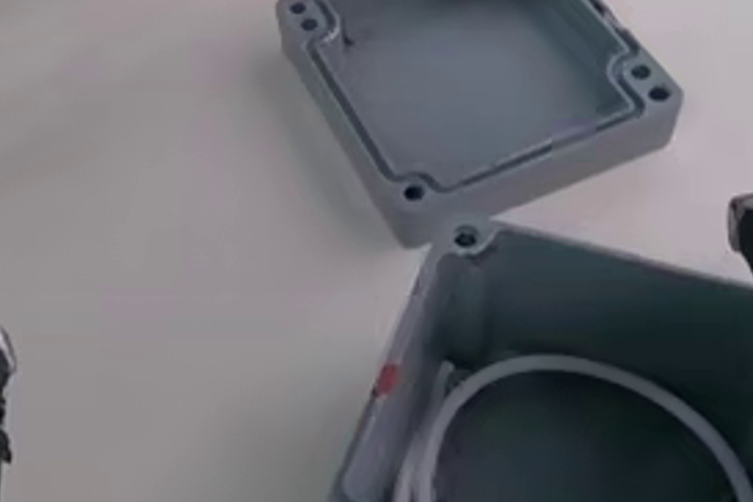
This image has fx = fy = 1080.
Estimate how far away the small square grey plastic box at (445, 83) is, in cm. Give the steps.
Actual size ≈ 7.3 cm
Edges: (334, 128), (613, 16)
Apparent size = √((613 - 334)² + (128 - 16)²) = 301 px
Depth = focal length · actual size / apparent size = 1080 · 7.3 / 301 = 26.2 cm
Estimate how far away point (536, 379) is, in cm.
20.3
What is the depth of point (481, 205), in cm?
24.0
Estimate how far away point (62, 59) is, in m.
0.276
